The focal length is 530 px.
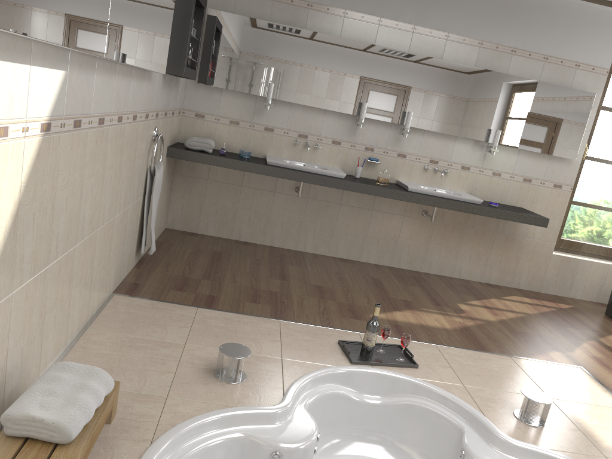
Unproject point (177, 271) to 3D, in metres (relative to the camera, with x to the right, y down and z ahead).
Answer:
(-0.91, 0.29, 3.73)

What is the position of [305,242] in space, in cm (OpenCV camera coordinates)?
(-1, 12, 490)

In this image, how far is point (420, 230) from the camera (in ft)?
16.2

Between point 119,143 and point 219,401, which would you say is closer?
point 219,401

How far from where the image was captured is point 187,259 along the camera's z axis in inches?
158

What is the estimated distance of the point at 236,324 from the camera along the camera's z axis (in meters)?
3.06

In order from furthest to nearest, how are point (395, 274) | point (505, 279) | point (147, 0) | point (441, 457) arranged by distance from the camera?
point (505, 279) → point (395, 274) → point (441, 457) → point (147, 0)

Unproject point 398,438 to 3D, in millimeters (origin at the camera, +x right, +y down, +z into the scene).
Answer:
(483, 1096, 2772)

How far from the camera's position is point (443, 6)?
4.50 meters

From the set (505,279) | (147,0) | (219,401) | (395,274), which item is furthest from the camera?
(505,279)

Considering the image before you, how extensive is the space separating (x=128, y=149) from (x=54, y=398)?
1.57 metres

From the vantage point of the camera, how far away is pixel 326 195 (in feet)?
15.8

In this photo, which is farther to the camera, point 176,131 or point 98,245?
point 176,131

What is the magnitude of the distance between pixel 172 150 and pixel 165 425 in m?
2.56

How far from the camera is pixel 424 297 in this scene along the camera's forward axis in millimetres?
4275

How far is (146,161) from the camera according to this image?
3.43 m

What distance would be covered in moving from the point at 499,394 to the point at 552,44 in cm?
327

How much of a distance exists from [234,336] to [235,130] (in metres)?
2.26

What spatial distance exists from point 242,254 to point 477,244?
2.22 m

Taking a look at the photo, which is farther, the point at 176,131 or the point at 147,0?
the point at 176,131

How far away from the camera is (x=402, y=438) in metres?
2.76

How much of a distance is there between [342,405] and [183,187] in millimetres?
2680

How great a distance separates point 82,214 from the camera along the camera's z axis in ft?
7.57
